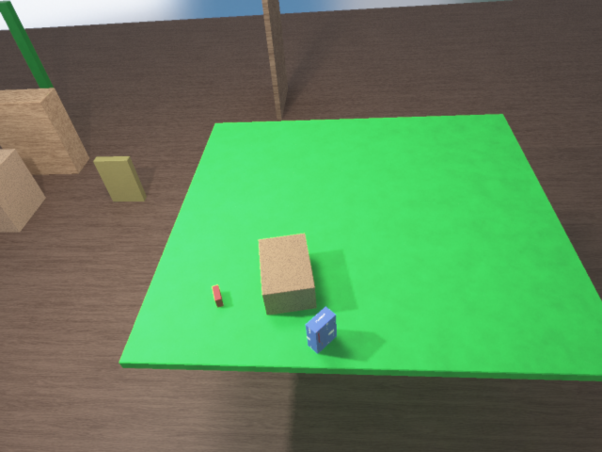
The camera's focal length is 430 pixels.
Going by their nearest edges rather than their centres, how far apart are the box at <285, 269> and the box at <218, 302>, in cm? 11.4
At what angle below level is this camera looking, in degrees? 44
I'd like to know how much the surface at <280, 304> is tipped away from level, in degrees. 90
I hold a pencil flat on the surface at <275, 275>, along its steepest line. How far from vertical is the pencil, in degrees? 90
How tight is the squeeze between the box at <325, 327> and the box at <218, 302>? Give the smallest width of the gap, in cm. 26.3
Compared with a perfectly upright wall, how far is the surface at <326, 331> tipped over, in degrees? 0
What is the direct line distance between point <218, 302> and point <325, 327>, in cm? 31.9
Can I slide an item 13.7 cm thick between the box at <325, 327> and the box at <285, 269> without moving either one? no
